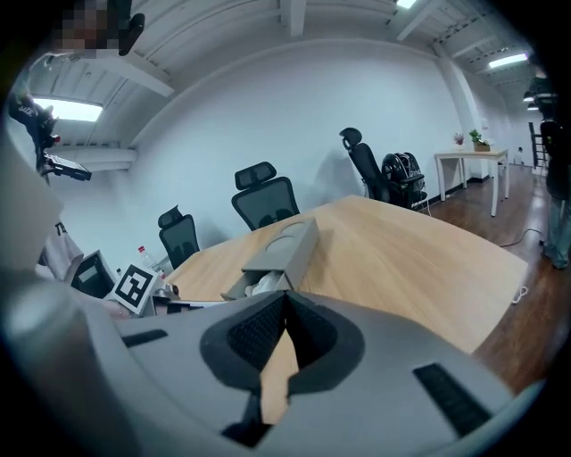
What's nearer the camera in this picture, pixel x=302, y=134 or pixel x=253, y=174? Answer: pixel x=253, y=174
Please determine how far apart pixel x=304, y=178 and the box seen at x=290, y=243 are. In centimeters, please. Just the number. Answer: 128
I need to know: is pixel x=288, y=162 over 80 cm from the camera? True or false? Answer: true
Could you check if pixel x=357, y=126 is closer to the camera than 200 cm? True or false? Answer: true
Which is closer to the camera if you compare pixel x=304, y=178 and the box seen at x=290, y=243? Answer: box seen at x=290, y=243
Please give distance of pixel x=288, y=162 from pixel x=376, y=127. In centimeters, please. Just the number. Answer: 119
